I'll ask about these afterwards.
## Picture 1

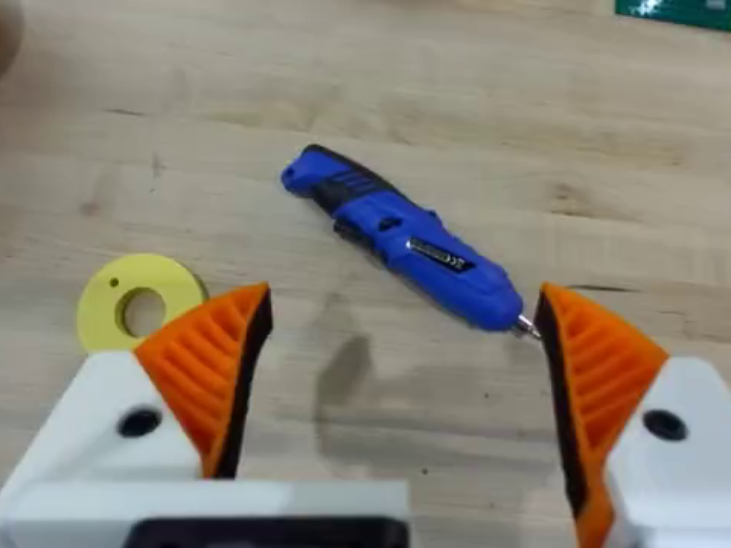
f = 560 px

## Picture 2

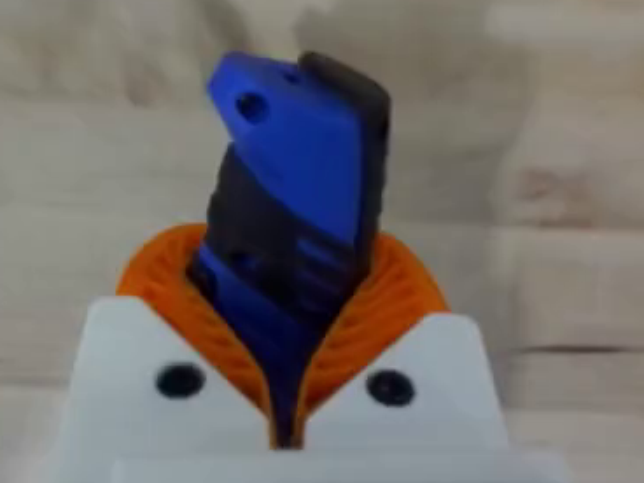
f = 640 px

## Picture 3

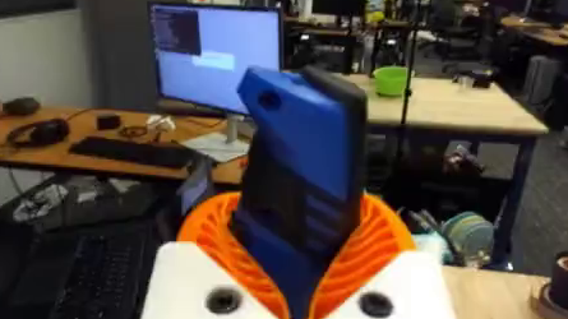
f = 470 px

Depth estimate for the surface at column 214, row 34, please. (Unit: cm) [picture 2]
Somewhere near 26.2 cm.

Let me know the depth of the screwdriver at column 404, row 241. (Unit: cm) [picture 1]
About 40.4 cm.

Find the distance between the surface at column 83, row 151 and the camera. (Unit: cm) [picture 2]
I'd say 27.4 cm.

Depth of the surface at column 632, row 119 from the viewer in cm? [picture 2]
Roughly 29.4 cm from the viewpoint.

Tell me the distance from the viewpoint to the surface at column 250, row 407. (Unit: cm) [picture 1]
Close to 41.7 cm.

